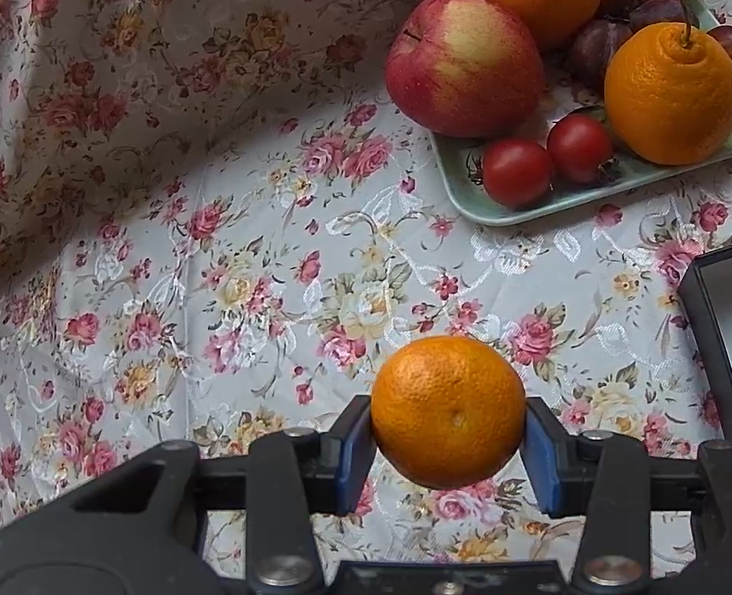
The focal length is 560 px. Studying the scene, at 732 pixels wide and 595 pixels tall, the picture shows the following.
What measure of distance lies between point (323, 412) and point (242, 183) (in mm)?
153

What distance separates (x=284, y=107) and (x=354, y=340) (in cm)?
16.6

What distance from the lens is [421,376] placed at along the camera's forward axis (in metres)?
0.12

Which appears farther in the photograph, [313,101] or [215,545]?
[313,101]

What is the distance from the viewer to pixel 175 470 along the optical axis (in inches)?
3.29

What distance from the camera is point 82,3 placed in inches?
10.40

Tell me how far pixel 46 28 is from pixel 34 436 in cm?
26.3

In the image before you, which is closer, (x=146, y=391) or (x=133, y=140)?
(x=146, y=391)

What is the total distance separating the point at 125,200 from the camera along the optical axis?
0.38 m

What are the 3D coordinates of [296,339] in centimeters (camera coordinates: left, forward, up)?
(3.6, 29.0, -2.2)

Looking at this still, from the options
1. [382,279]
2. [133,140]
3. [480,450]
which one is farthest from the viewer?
[133,140]

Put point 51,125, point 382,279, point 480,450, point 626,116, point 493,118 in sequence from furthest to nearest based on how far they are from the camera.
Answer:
point 51,125
point 382,279
point 493,118
point 626,116
point 480,450

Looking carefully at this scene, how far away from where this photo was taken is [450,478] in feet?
0.39

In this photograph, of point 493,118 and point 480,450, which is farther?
point 493,118

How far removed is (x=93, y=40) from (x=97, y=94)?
3.6 centimetres

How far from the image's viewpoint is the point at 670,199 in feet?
0.81

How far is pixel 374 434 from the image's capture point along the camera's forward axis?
126mm

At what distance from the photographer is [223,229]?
0.33m

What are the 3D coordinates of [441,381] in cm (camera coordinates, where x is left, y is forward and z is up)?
(-1.6, 12.0, -1.8)

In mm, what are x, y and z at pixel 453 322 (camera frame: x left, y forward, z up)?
(-42, 264, -12)

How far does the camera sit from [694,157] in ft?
0.74

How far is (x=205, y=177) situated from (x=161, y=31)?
0.10 m

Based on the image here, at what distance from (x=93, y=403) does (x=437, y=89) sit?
27.5cm
